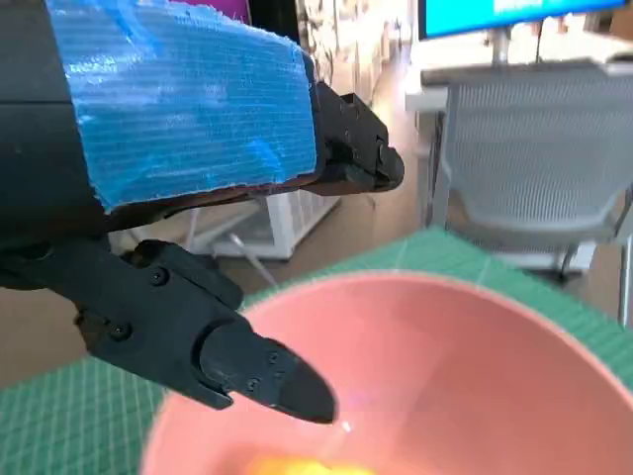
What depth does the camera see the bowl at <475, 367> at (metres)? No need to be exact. 0.23 metres from the camera.
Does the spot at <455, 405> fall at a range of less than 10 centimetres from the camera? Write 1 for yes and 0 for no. 0
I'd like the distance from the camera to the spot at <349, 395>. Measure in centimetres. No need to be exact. Close to 25 centimetres.
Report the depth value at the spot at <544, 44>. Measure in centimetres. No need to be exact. Roughly 132 centimetres from the viewpoint.
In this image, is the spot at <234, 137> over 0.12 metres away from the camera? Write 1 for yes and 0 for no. 0
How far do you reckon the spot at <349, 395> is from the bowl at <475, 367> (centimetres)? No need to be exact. They're about 8 centimetres apart.
